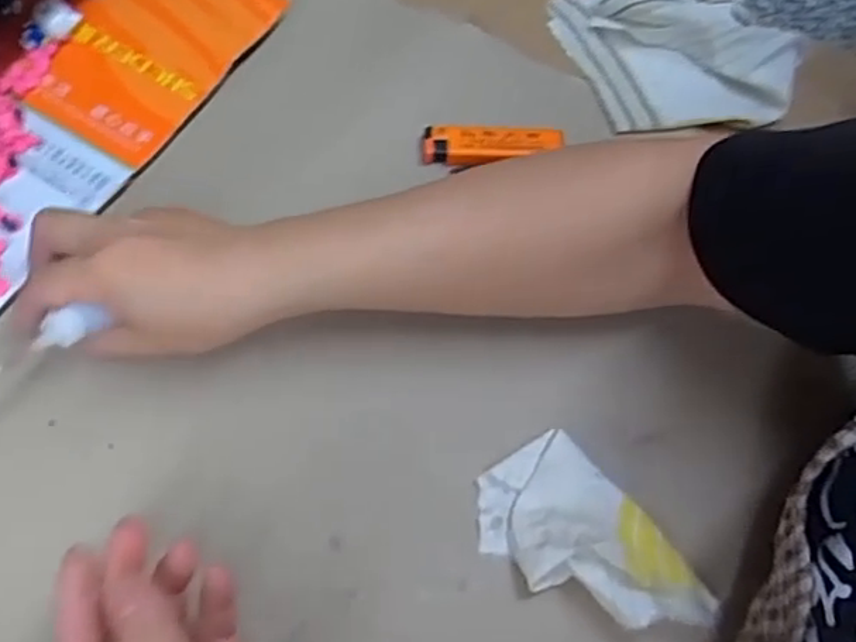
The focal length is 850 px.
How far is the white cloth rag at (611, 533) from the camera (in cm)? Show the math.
Endpoints: (524, 445), (709, 626)
Physical span ≈ 11.6 cm
Span in the image = √((709 − 524)² + (626 − 445)²) = 259 px
Depth = focal length × physical span / span in the image = 850 × 11.6 / 259 = 38.1 cm
